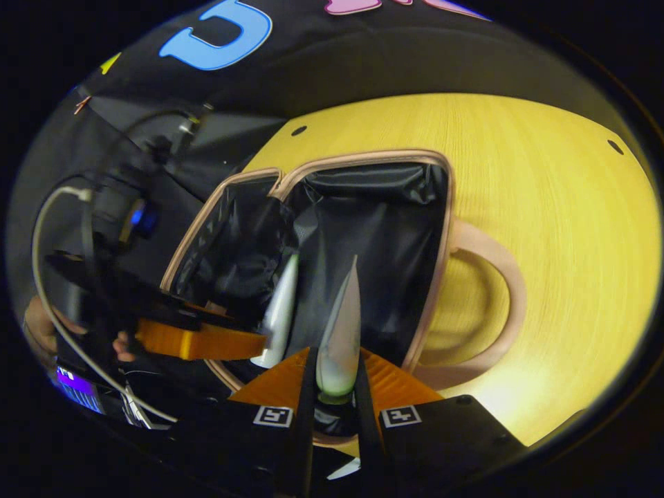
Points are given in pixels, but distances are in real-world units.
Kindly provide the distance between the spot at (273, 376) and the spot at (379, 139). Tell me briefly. About 0.457 metres.
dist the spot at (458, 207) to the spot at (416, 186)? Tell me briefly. Just about 0.082 metres.
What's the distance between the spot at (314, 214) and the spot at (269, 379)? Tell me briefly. Straight line: 0.259 metres.
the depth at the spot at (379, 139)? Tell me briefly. About 0.388 metres.
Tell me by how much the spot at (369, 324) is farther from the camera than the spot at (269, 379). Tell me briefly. Something like 0.124 metres.
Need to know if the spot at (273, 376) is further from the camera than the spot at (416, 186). nope
